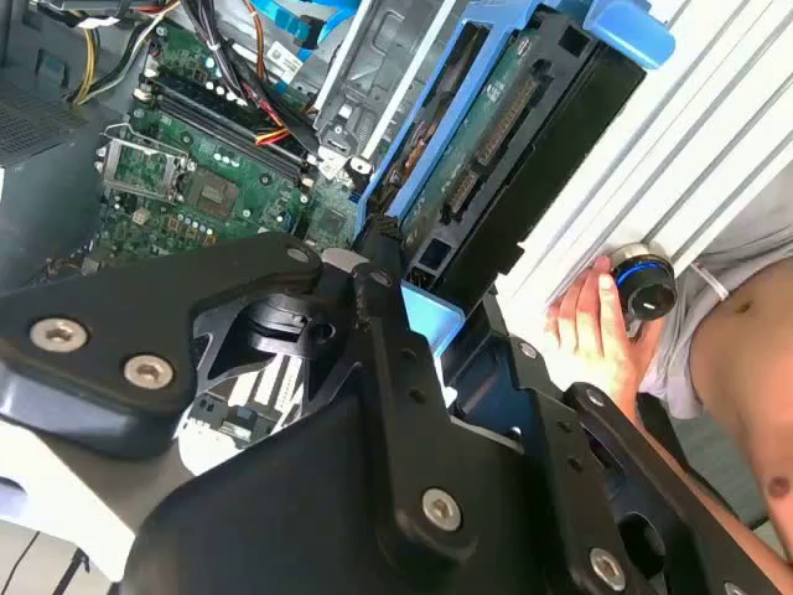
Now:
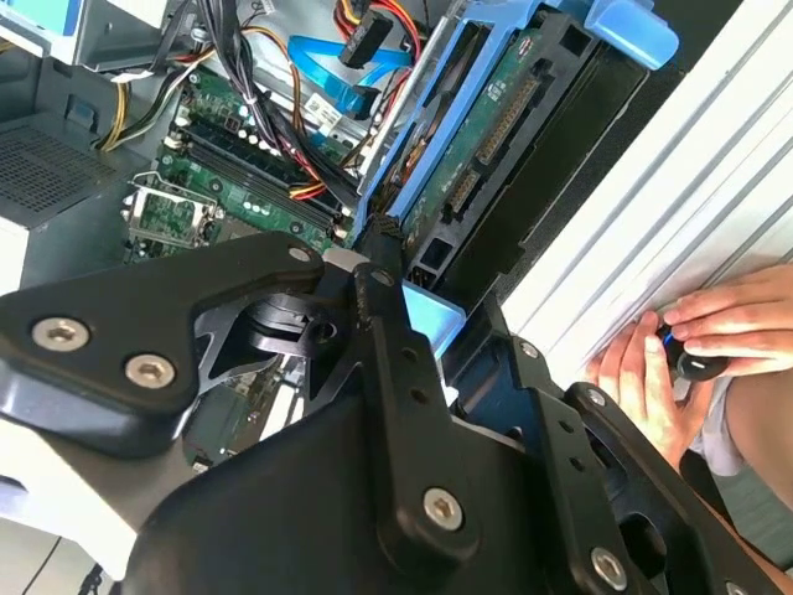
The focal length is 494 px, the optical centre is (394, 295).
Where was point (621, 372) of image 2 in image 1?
[577, 313]
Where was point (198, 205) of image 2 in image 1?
[170, 157]
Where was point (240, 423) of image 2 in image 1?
hidden
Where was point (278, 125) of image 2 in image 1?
[242, 73]
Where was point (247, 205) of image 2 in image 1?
[217, 156]
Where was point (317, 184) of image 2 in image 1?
[281, 129]
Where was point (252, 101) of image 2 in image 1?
[215, 47]
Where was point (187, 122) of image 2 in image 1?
[155, 73]
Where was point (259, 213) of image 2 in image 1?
[229, 165]
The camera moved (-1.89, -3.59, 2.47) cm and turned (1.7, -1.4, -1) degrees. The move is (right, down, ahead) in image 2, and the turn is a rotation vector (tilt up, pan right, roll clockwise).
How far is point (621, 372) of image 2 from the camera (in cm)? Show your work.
Match in image 1: (577, 313)
Lens distortion: small
Without the rotation = (577, 313) rotated by (-1.7, 1.4, 1) degrees = (591, 331)
Disparity in y = 331 - 372 = -41 px
Pixels from centre = 331 - 295 = 36 px
Depth = (focal length · move down - pixels from centre · move ahead) / disparity = (494 · (-3.59) - 36 · 2.47) / (-41) = (-1773.46 - 88.92) / (-41) = -1862.38 / (-41) = 45.4 cm
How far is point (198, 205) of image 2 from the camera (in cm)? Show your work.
Match in image 1: (170, 157)
Lens distortion: small
Without the rotation = (170, 157) rotated by (-1.7, 1.4, 1) degrees = (188, 170)
Disparity in y = 170 - 205 = -35 px
Pixels from centre = 170 - 295 = -125 px
Depth = (focal length · move down - pixels from centre · move ahead) / disparity = (494 · (-3.59) - (-125) · 2.47) / (-35) = (-1773.46 - (-308.75)) / (-35) = -1464.71 / (-35) = 41.8 cm
